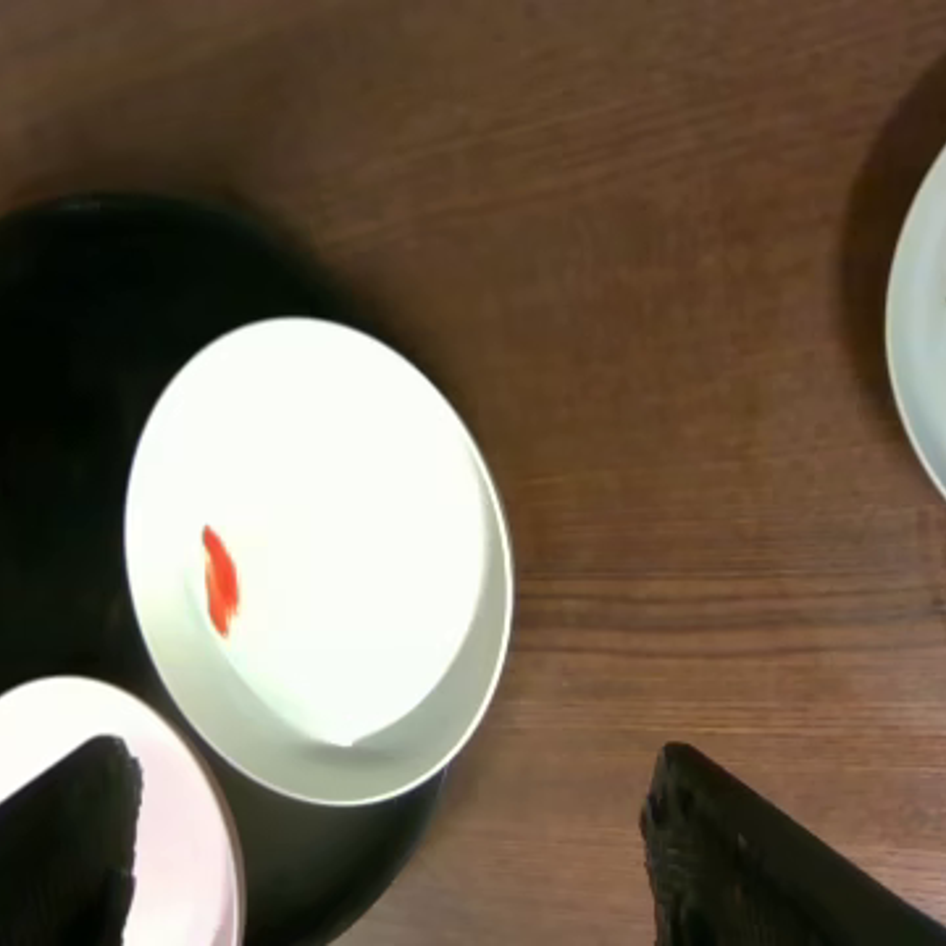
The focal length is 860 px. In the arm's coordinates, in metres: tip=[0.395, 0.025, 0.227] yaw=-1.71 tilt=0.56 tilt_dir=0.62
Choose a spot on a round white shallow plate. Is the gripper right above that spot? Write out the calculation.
Round white shallow plate: at (53, 713)
Going straight down, the gripper lands at: (642, 548)
Error right in the picture ≈ -0.273 m
Error up in the picture ≈ -0.096 m
Picture right, in the arm's axes = (cos(yaw), sin(yaw)) = (cos(-1.71), sin(-1.71)) = (-0.139, -0.990)
Picture up, in the arm's axes = (-sin(yaw), cos(yaw)) = (0.990, -0.139)
Move = error right * picture right + error up * picture up = -0.273 * (-0.139, -0.990) + (-0.096) * (0.990, -0.139) = (-0.057, 0.284) m
New position = tip + move = (0.395, 0.025) + (-0.057, 0.284) = (0.338, 0.309) m
Distance to move = sqrt((-0.057)^2 + 0.284^2) = 0.290 m
Lined up (within 0.02 m)? 0.290 >= 0.02, so no
